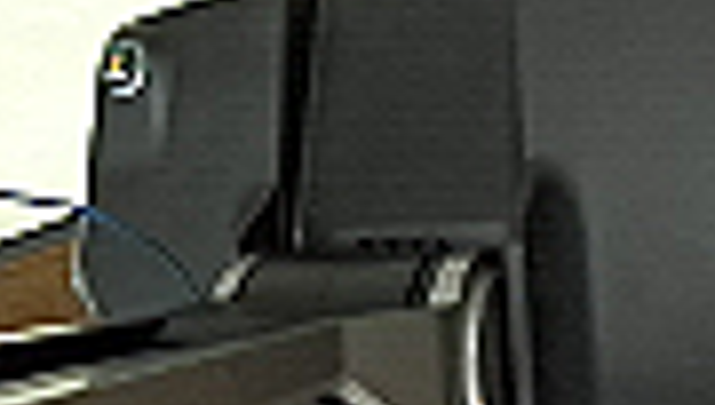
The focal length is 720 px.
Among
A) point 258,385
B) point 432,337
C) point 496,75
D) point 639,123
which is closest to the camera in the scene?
point 258,385

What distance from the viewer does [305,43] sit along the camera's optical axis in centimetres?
60.4

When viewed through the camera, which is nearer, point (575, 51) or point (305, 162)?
point (575, 51)

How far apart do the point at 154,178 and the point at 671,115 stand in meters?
0.42

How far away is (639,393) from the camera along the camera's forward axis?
423 mm

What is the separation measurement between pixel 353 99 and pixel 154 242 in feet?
0.66

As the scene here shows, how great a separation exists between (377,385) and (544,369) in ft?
0.46

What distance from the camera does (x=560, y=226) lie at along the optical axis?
17.71 inches

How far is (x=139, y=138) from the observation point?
2.121 feet

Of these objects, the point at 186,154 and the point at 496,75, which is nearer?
the point at 496,75

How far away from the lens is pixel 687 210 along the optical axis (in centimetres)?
42.7

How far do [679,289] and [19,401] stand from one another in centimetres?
35.6

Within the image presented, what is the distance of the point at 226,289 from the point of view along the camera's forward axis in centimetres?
45.8

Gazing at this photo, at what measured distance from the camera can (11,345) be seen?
0.921 feet

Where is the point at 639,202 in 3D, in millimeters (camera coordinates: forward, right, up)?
(436, 165, 1)

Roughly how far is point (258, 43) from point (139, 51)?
4.99 inches

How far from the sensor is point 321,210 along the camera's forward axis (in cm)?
57.6

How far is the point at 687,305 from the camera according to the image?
0.42 m

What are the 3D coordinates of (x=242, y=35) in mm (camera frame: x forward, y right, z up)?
(605, -99, 144)

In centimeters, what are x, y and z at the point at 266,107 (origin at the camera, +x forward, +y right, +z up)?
(58.0, -7.5, 7.8)

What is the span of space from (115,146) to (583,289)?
17.16 inches

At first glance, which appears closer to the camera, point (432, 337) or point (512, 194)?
point (432, 337)

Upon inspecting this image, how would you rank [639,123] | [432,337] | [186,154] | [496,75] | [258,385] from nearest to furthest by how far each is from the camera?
[258,385]
[432,337]
[639,123]
[496,75]
[186,154]
